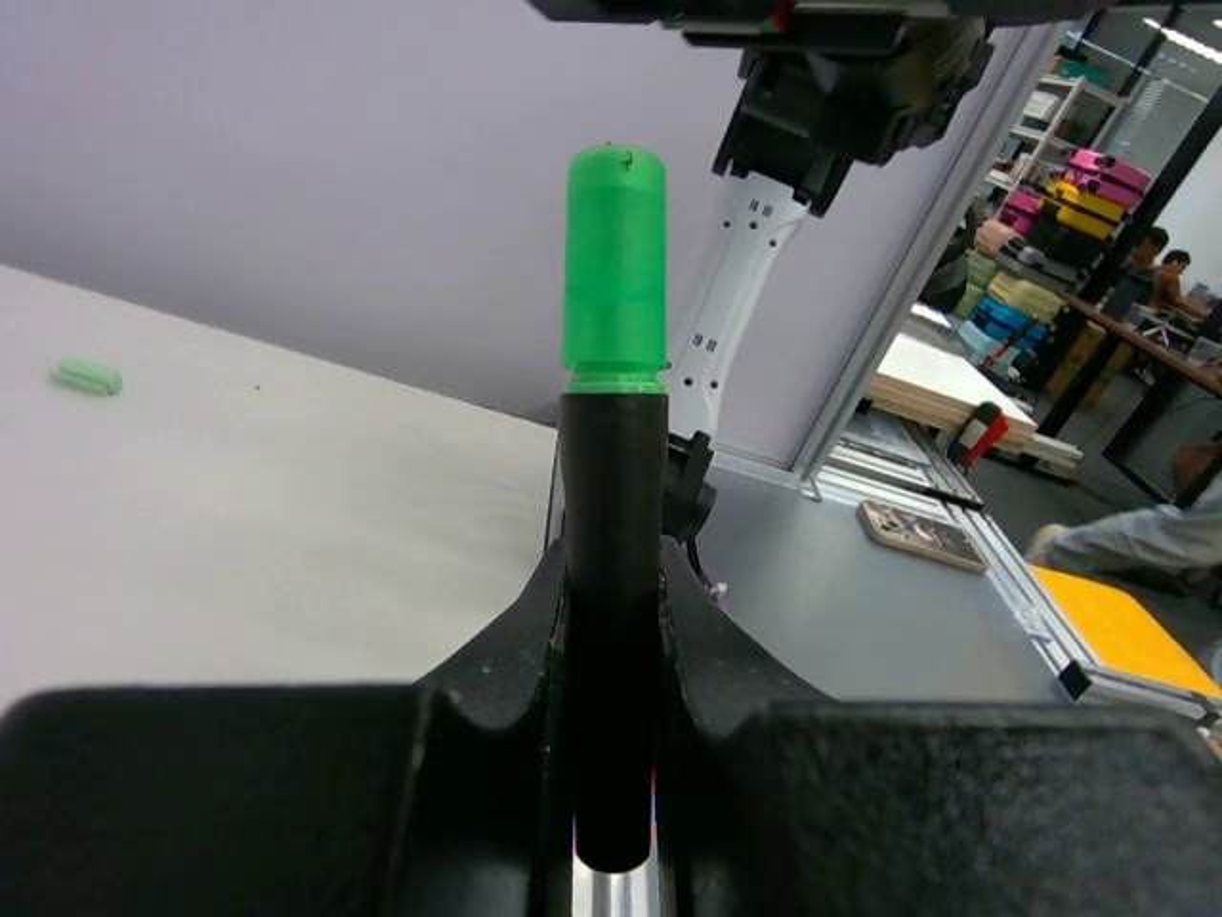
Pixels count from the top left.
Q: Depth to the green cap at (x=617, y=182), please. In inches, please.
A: 4.1 inches
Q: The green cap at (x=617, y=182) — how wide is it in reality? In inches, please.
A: 0.6 inches
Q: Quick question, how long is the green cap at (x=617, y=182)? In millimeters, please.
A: 34 millimeters
